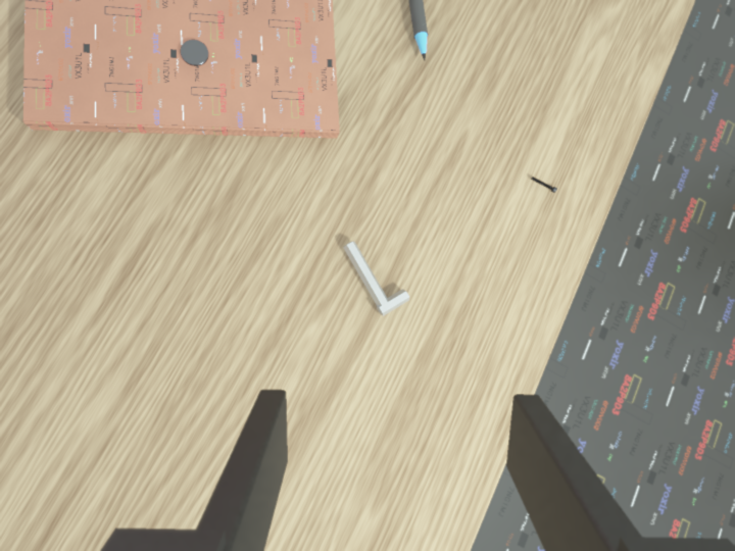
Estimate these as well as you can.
Depth of the hex key near (373, 283) from the viewer? -> 33.3 cm.
At what distance from the camera does the coin near (194, 52) appear? -> 31.9 cm.
Depth estimate for pixel (596, 201), please. -> 38.9 cm.
How far from the camera would you say the bolt near (544, 184) is? -> 37.6 cm.
the depth at the book near (163, 93)? -> 31.3 cm.
If I'm looking through this camera, how far away is pixel (388, 252)? -> 34.7 cm.
